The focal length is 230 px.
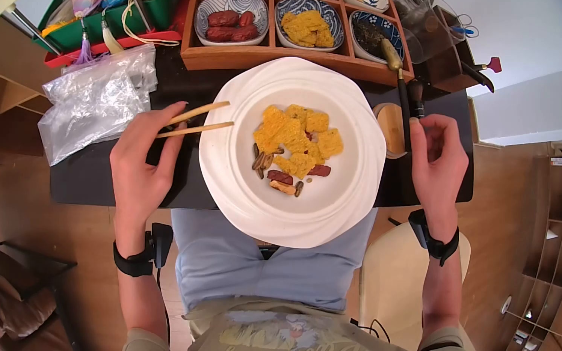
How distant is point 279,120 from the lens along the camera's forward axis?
0.866 feet

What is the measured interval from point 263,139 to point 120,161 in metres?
0.161

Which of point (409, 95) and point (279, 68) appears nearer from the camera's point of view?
point (279, 68)

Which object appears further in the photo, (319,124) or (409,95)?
(409,95)

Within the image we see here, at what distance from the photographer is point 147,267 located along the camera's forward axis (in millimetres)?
251

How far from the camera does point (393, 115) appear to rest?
30.8cm

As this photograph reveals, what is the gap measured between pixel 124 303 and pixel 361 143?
41.0 cm

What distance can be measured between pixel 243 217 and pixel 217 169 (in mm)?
58

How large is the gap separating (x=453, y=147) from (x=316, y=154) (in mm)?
175

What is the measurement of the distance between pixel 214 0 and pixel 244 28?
0.068 metres

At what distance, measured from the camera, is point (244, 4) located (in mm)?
255

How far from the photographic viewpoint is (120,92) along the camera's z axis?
8.89 inches

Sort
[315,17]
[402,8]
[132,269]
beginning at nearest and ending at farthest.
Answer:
[132,269], [315,17], [402,8]

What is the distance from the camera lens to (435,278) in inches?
11.80

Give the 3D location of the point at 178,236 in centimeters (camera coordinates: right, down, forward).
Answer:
(-23.4, 13.9, 48.0)

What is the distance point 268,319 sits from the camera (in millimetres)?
311

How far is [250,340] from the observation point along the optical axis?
0.836ft

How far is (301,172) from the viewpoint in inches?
11.05

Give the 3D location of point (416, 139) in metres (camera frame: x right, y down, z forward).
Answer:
(0.166, -0.044, 0.245)

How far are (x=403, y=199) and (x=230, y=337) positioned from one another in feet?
1.210

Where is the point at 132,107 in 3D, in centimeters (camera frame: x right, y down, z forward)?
(-18.9, -9.0, 24.3)

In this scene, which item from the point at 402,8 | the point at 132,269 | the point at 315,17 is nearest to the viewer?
the point at 132,269
